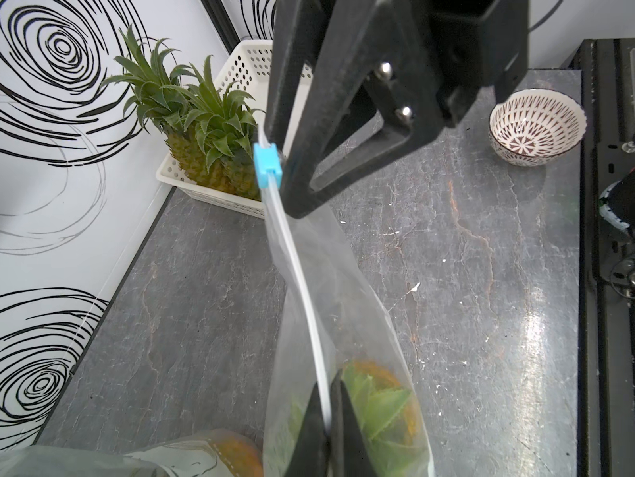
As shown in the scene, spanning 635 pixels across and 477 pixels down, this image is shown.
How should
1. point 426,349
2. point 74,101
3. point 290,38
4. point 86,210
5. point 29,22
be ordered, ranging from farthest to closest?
point 86,210 → point 74,101 → point 29,22 → point 426,349 → point 290,38

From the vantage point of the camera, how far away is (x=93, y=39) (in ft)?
1.48

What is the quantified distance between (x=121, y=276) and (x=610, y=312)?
0.78 m

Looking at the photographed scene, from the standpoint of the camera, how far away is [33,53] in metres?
0.39

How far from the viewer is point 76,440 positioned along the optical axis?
0.42 m

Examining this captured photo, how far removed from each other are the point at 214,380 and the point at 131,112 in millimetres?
481

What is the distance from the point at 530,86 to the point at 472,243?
29.7 cm

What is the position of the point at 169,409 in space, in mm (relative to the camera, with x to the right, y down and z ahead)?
(-219, 237, 402)

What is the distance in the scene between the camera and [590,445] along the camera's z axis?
262mm

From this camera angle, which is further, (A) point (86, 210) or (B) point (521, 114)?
(A) point (86, 210)

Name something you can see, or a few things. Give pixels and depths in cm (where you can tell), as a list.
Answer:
- clear plastic zip-top bag (333, 314)
- white perforated plastic basket (246, 62): 60.1 cm

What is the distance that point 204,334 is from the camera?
0.43 meters

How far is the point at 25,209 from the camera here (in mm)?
415

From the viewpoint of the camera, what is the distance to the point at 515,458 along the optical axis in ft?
0.90

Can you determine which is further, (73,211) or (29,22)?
(73,211)

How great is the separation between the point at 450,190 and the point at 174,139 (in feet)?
1.42

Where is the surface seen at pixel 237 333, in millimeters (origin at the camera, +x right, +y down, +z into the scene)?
(-123, 138, 418)

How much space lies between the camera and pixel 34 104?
1.327 ft
